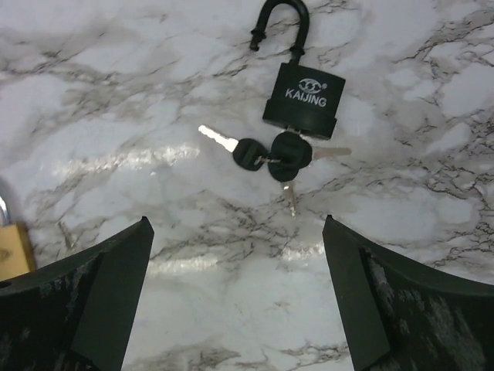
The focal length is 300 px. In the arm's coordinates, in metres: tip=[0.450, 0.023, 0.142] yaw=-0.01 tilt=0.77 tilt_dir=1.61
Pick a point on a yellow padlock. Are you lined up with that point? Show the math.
Yellow padlock: at (16, 251)
Where the gripper would land, going straight down: (248, 195)
Error right in the picture ≈ -0.211 m
Error up in the picture ≈ -0.048 m
Picture right, in the arm's axes = (cos(yaw), sin(yaw)) = (cos(-0.01), sin(-0.01)) = (1.000, -0.010)
Picture up, in the arm's axes = (-sin(yaw), cos(yaw)) = (0.010, 1.000)
Move = error right × picture right + error up × picture up = -0.211 × (1.000, -0.010) + (-0.048) × (0.010, 1.000) = (-0.211, -0.046) m
Goal = tip + move = (0.450, 0.023) + (-0.211, -0.046) = (0.239, -0.023) m
Length of the move = √((-0.211)² + (-0.046)²) = 0.216 m
Lined up (within 0.02 m)? 0.216 ≥ 0.02, so no
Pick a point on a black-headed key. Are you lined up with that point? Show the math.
Black-headed key: at (249, 154)
Where the gripper would land, going straight down: (248, 195)
Error right in the picture ≈ 0.002 m
Error up in the picture ≈ 0.036 m
Picture right, in the arm's axes = (cos(yaw), sin(yaw)) = (cos(-0.01), sin(-0.01)) = (1.000, -0.010)
Picture up, in the arm's axes = (-sin(yaw), cos(yaw)) = (0.010, 1.000)
Move = error right × picture right + error up × picture up = 0.002 × (1.000, -0.010) + 0.036 × (0.010, 1.000) = (0.002, 0.036) m
Goal = tip + move = (0.450, 0.023) + (0.002, 0.036) = (0.452, 0.059) m
Length of the move = √(0.002² + 0.036²) = 0.036 m
Lined up (within 0.02 m)? 0.036 ≥ 0.02, so no
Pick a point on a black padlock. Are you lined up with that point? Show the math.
Black padlock: at (304, 100)
Where the gripper would land, going straight down: (248, 195)
Error right in the picture ≈ 0.045 m
Error up in the picture ≈ 0.076 m
Picture right, in the arm's axes = (cos(yaw), sin(yaw)) = (cos(-0.01), sin(-0.01)) = (1.000, -0.010)
Picture up, in the arm's axes = (-sin(yaw), cos(yaw)) = (0.010, 1.000)
Move = error right × picture right + error up × picture up = 0.045 × (1.000, -0.010) + 0.076 × (0.010, 1.000) = (0.046, 0.076) m
Goal = tip + move = (0.450, 0.023) + (0.046, 0.076) = (0.496, 0.099) m
Length of the move = √(0.046² + 0.076²) = 0.089 m
Lined up (within 0.02 m)? 0.089 ≥ 0.02, so no
